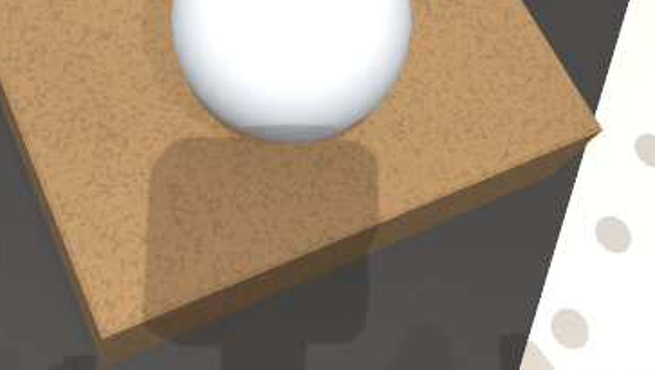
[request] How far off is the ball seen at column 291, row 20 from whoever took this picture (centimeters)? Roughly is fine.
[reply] 13 cm
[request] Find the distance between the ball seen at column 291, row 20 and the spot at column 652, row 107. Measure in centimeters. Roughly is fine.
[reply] 12 cm
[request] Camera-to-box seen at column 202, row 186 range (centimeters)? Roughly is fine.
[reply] 16 cm
